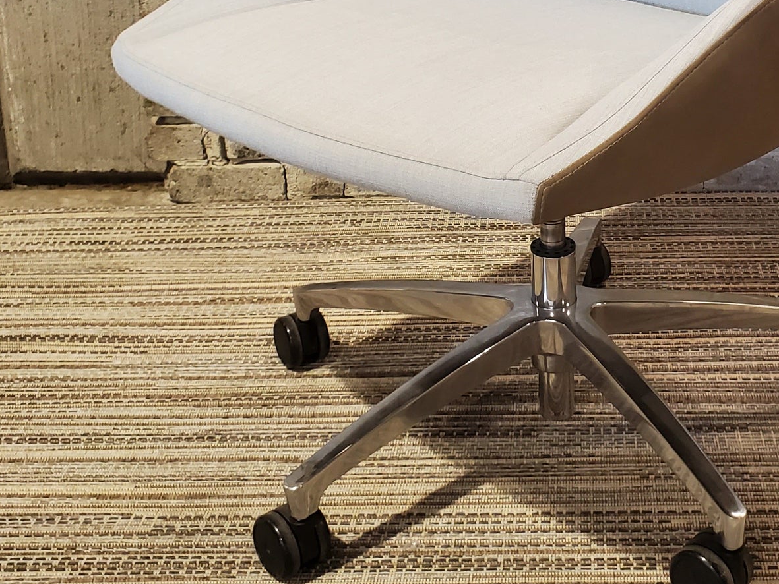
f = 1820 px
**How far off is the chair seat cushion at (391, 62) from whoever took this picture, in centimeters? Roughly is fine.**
155

